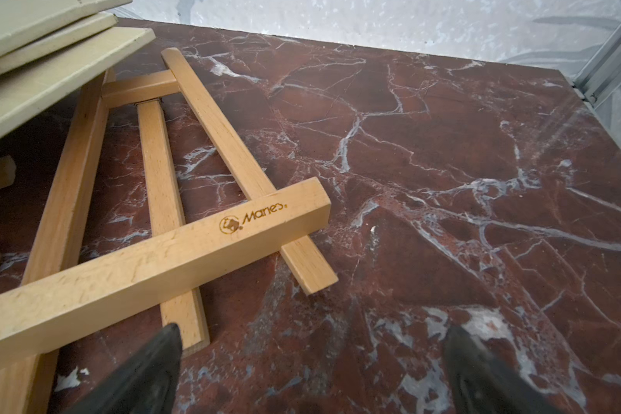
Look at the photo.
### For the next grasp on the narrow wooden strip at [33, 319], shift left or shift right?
That's left.

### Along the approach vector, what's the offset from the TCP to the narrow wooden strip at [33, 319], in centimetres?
1.2 cm more.

